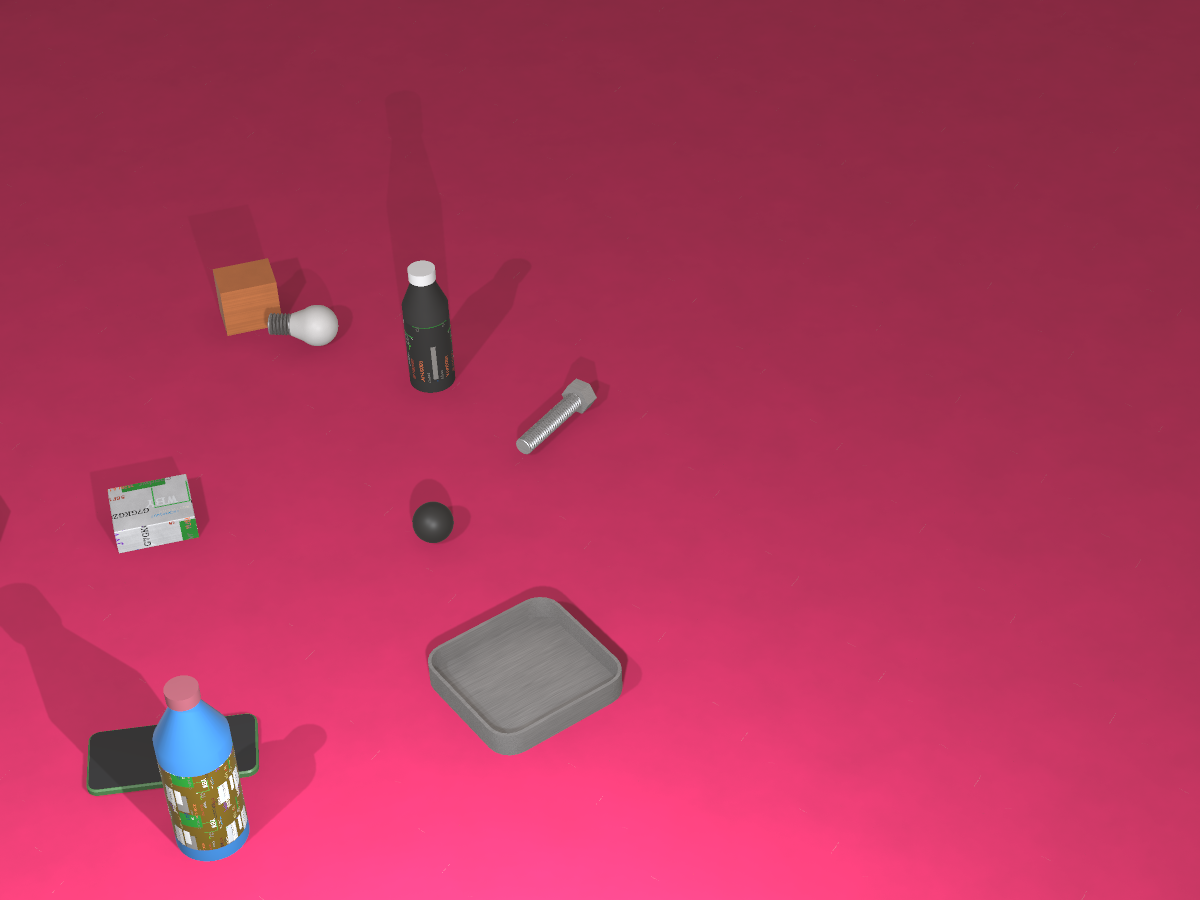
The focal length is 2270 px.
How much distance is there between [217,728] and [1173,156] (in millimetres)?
1507

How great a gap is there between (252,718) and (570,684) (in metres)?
0.304

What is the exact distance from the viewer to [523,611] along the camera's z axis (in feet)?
7.339

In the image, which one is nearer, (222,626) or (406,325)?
(222,626)

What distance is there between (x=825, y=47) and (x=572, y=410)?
0.860 metres

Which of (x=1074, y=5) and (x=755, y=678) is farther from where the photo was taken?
(x=1074, y=5)

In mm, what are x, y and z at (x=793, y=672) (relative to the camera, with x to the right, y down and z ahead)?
(186, 214, 2183)

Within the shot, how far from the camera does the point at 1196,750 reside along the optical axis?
6.853ft

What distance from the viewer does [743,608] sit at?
2.253m

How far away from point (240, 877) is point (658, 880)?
0.371m

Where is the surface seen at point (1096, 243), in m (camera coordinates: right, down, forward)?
(0.594, -0.247, 2.711)

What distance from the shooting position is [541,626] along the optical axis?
224.0 cm

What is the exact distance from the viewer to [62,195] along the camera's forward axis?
2.871 meters

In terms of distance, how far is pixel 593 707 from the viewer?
2146 millimetres

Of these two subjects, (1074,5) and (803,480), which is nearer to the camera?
(803,480)

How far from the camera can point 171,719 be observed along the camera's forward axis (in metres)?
1.941

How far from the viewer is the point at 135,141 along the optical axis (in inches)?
116.70
